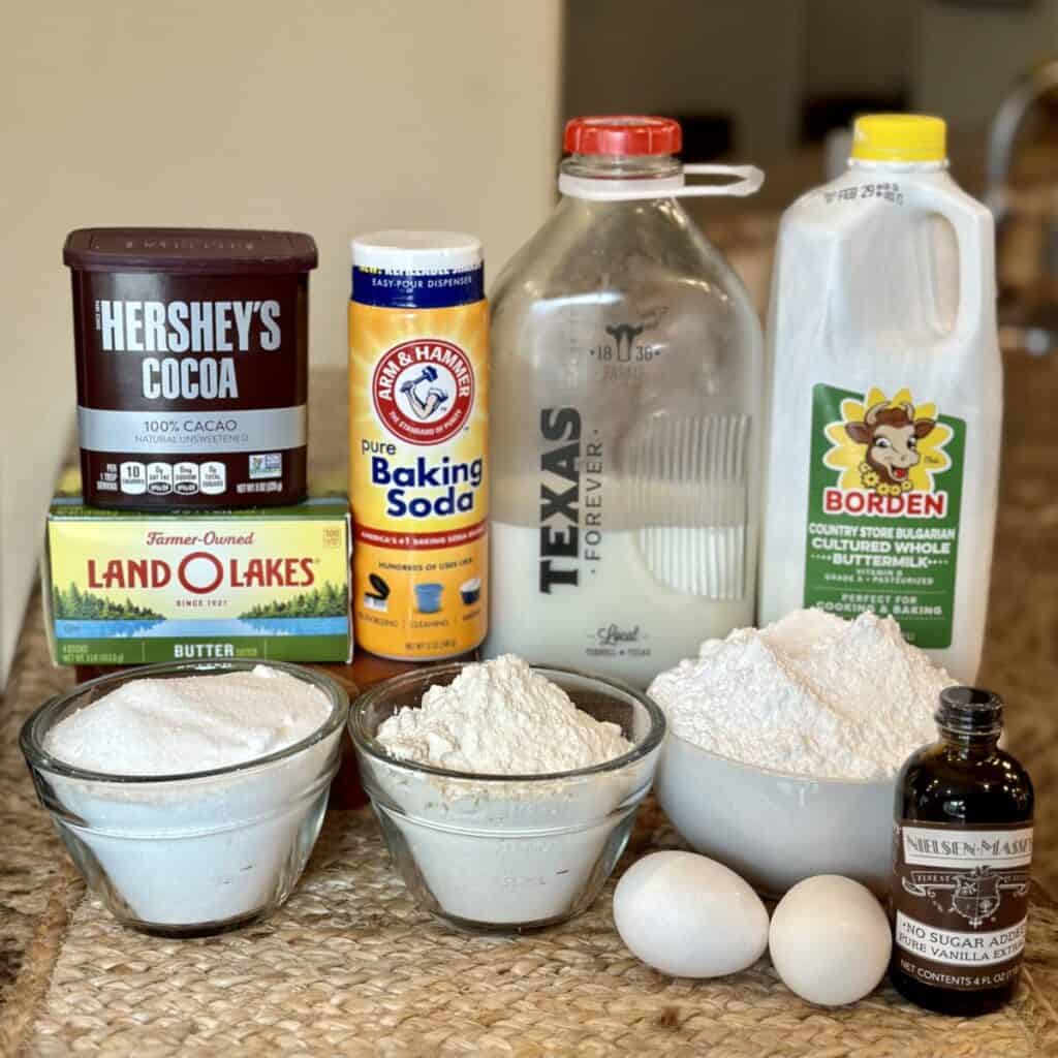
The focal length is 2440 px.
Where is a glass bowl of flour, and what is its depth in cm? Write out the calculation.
Location: (189, 785)
Endpoints: (50, 813), (339, 756)
Span in the image = sqrt((339 - 50)^2 + (813 - 756)^2) = 295 px
True span ≈ 11.6 cm
Depth = focal length * true span / span in the image = 2440 * 11.6 / 295 = 95.9 cm
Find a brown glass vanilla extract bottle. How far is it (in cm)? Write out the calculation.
Location: (960, 862)
Endpoints: (954, 1014), (969, 687)
Span in the image = sqrt((969 - 954)^2 + (1014 - 687)^2) = 327 px
True span ≈ 12.2 cm
Depth = focal length * true span / span in the image = 2440 * 12.2 / 327 = 91.0 cm
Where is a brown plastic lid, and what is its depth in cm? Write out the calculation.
Location: (189, 251)
Endpoints: (62, 249), (316, 255)
Span in the image = sqrt((316 - 62)^2 + (255 - 249)^2) = 254 px
True span ≈ 10.7 cm
Depth = focal length * true span / span in the image = 2440 * 10.7 / 254 = 102.8 cm
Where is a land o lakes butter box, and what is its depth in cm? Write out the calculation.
Location: (198, 583)
Endpoints: (45, 585), (348, 581)
Span in the image = sqrt((348 - 45)^2 + (585 - 581)^2) = 303 px
True span ≈ 12.9 cm
Depth = focal length * true span / span in the image = 2440 * 12.9 / 303 = 103.9 cm
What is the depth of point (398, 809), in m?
0.962
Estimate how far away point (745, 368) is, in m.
1.095
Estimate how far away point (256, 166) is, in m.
1.366
